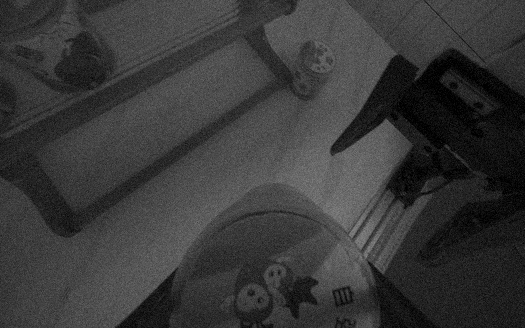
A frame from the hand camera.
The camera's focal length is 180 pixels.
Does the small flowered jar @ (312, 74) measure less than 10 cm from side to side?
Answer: Yes
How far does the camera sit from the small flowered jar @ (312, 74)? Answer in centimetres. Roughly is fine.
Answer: 37 cm
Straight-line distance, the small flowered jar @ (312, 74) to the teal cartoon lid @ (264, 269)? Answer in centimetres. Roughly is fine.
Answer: 37 cm
